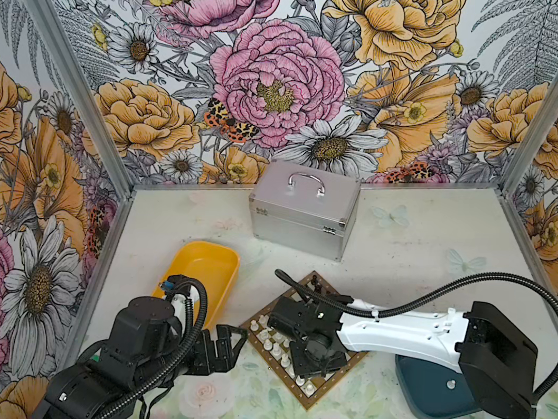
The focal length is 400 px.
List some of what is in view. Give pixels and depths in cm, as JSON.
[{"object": "silver aluminium case", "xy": [290, 205], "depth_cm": 99.3}]
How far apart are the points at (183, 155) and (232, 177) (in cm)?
16.2
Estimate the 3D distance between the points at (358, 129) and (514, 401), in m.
0.83
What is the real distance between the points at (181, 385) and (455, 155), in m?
0.97
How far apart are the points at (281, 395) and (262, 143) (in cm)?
68.2
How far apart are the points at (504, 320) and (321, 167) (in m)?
0.82
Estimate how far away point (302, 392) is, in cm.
83.3
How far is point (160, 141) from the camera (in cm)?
116.3
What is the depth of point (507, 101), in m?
1.07
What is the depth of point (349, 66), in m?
1.00
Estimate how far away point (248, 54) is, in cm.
97.1
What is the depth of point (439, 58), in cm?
98.0
